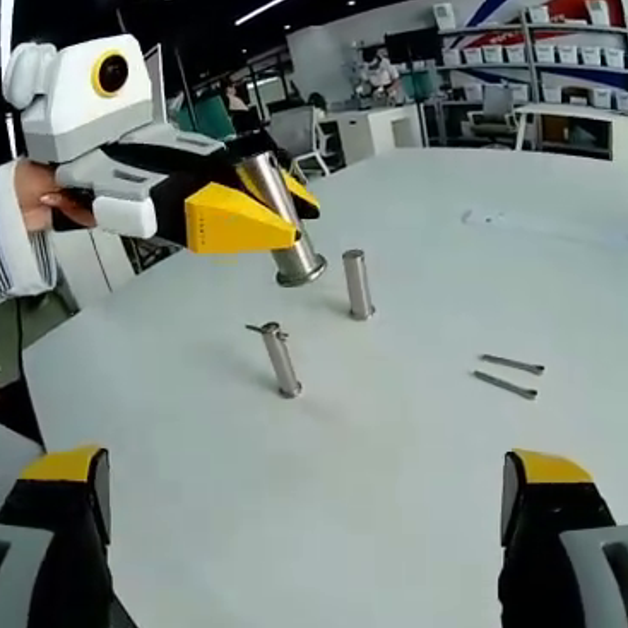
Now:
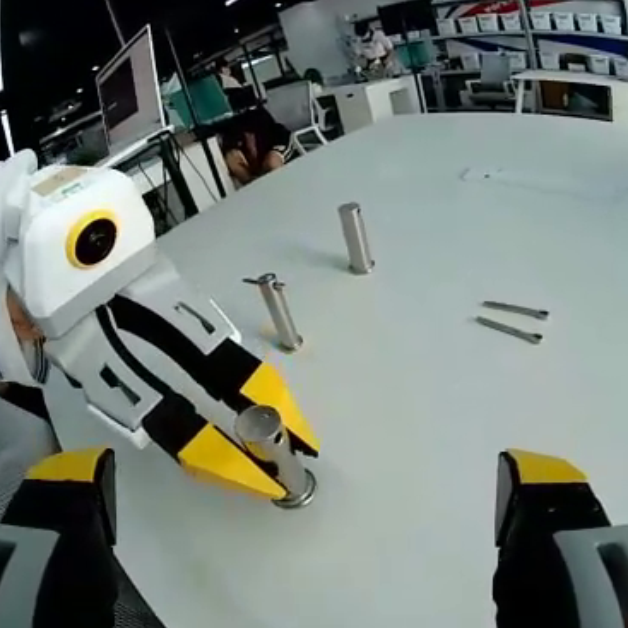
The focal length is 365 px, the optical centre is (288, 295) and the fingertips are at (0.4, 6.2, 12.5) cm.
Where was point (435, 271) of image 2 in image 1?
[435, 320]
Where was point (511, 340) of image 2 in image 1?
[508, 395]
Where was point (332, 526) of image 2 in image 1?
[329, 553]
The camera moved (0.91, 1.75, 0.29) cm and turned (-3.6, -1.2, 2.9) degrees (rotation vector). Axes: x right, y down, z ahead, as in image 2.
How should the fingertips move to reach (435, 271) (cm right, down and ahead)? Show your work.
Same point in image 1: (435, 320)
Lens distortion: too large to triangulate
Estimated depth ≈ 30.6 cm
Right of the camera ≈ 13.1 cm
Down from the camera ≈ -2.2 cm
From the fingertips = (right, down, depth) − fingertips = (13.1, -2.2, 30.6) − (0.4, 6.2, 12.5) = (12.7, -8.4, 18.1) cm
Between the fingers? no
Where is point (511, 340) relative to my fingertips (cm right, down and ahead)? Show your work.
Same point in image 1: (508, 395)
Lens distortion: too large to triangulate
Estimated depth ≈ 21.4 cm
Right of the camera ≈ 15.3 cm
Down from the camera ≈ 3.1 cm
From the fingertips = (right, down, depth) − fingertips = (15.3, 3.1, 21.4) − (0.4, 6.2, 12.5) = (14.9, -3.1, 8.9) cm
Between the fingers? no
